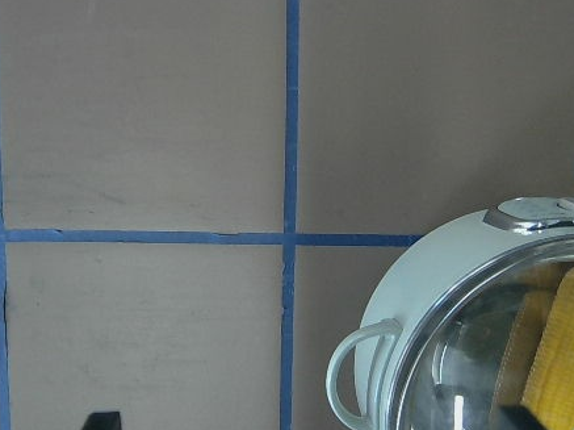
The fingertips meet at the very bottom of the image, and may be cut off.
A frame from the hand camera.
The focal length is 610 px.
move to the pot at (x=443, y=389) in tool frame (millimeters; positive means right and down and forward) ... (128, 112, 285)
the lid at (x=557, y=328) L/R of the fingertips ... right
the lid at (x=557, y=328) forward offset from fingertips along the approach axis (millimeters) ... 251
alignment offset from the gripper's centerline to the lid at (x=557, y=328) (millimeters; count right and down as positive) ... (194, 54)
